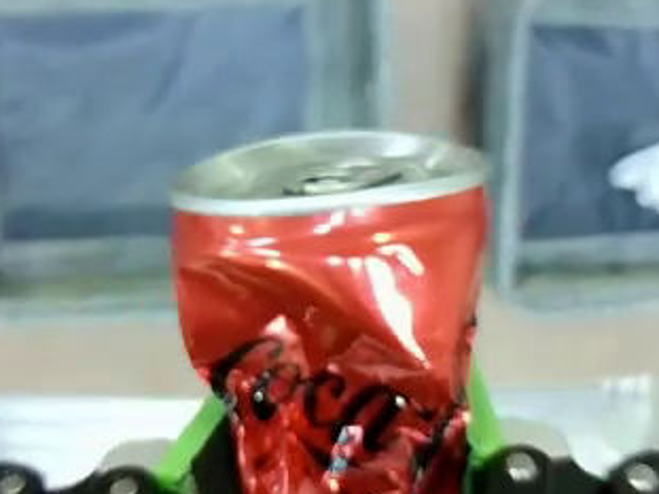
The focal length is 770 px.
the crushed red can at [333, 380] distance from lens (cm): 12.2
the point at [54, 304] camera distance (cm): 46.2
the point at [83, 56] to the crushed red can at [333, 380] straight line (cm): 41.9
far object the point at [83, 56] vs the point at [443, 376]: point at [83, 56]
depth order the point at [621, 257] vs the point at [225, 51] - farther: point at [621, 257]
distance from camera to the point at [333, 66] (cm): 50.5
